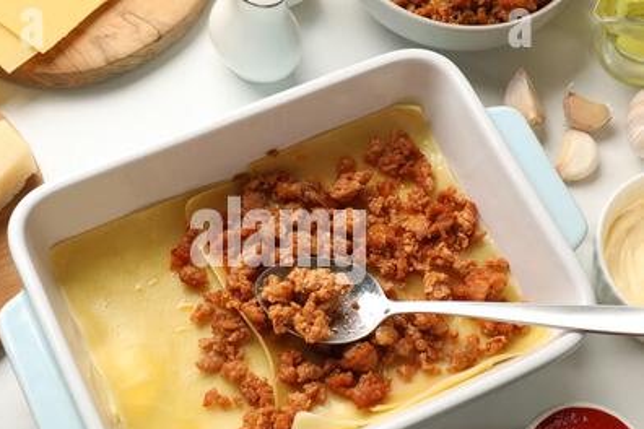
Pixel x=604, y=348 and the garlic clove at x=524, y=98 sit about 6 in from each other.
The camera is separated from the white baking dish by 31 in.
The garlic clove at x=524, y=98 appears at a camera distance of 33 in.
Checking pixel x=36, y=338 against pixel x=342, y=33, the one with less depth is pixel x=36, y=338.
